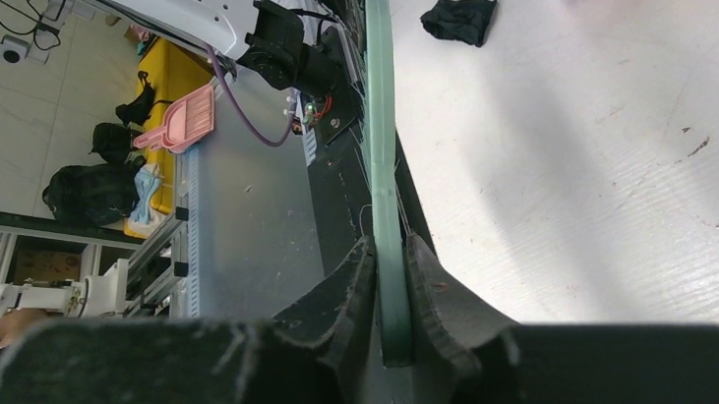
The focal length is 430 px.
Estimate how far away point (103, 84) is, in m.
2.751
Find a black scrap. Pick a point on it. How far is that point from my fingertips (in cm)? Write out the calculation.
Where the fingertips would meet: pixel (390, 245), depth ≈ 14.9 cm
Black scrap: pixel (458, 19), depth ≈ 46.5 cm
Ahead = object depth - fingertip depth = 46.5 - 14.9 = 31.6 cm
Right of the fingertips ≈ 7.3 cm
Down from the fingertips ≈ -21.1 cm
Total distance = √(ahead² + right² + down²) = √(31.6² + 7.3² + (-21.1)²) = 38.7 cm
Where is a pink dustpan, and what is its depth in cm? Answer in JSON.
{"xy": [186, 126], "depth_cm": 90.6}
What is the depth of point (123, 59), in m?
2.952
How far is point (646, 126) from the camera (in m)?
0.323
